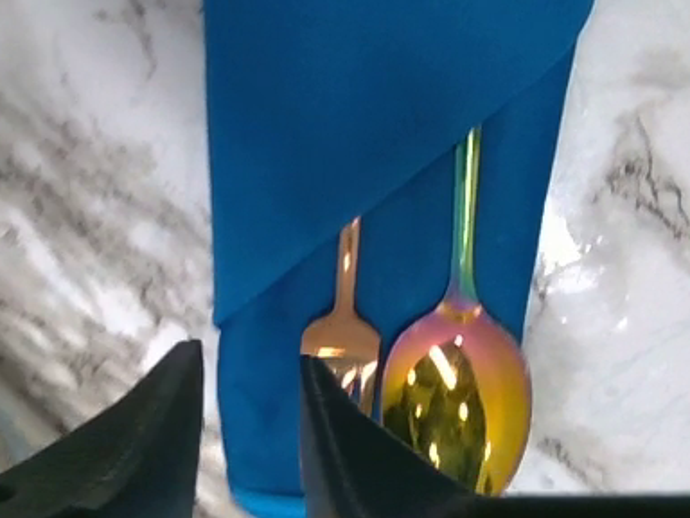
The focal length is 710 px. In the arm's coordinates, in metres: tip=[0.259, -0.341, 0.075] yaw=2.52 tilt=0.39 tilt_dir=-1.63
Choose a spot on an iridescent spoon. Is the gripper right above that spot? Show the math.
Iridescent spoon: at (457, 382)
Where the gripper would land: (287, 269)
Offset right in the image ~ 0.047 m
Offset up in the image ~ -0.031 m
Image right, in the arm's axes = (cos(yaw), sin(yaw)) = (cos(2.52), sin(2.52)) = (-0.813, 0.582)
Image up, in the arm's axes = (-sin(yaw), cos(yaw)) = (-0.582, -0.813)
Move = offset right * image right + offset up * image up = 0.047 * (-0.813, 0.582) + (-0.031) * (-0.582, -0.813) = (-0.020, 0.053) m
Goal = tip + move = (0.259, -0.341) + (-0.020, 0.053) = (0.239, -0.288) m
Distance to move = sqrt((-0.020)**2 + 0.053**2) = 0.057 m
Lined up (within 0.02 m)? 0.057 >= 0.02, so no
